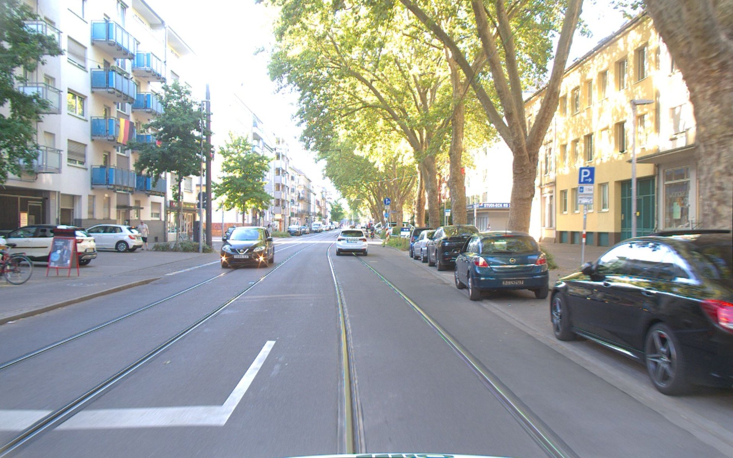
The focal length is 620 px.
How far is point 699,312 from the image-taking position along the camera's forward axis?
522 cm

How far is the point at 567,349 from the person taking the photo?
816cm

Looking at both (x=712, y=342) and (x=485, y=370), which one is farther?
(x=485, y=370)

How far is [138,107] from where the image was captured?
43388mm

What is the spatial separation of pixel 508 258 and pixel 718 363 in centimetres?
794

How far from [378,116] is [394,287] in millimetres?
37552

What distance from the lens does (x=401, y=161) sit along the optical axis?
72245 millimetres

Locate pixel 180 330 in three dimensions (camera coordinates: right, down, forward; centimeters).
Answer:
(-293, 152, 939)

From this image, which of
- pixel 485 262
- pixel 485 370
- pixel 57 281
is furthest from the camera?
pixel 57 281

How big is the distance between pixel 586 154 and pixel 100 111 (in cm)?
3230

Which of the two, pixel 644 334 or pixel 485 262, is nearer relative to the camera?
pixel 644 334

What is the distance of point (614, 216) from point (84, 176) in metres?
32.0

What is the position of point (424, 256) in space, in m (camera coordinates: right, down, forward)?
(2.37, 1.35, 27.83)

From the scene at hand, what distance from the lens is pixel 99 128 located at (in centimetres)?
3688

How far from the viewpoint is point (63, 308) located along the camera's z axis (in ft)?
39.2

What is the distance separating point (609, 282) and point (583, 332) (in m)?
1.03

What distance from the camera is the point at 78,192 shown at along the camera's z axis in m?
35.1

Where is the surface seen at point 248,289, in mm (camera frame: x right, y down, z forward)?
(-3145, 1568, 15657)

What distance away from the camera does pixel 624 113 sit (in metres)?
36.8

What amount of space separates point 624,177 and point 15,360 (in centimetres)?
3563

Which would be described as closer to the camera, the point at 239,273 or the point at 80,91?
the point at 239,273

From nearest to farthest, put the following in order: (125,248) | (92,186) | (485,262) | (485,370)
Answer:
(485,370) → (485,262) → (125,248) → (92,186)

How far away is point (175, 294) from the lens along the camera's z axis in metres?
14.6
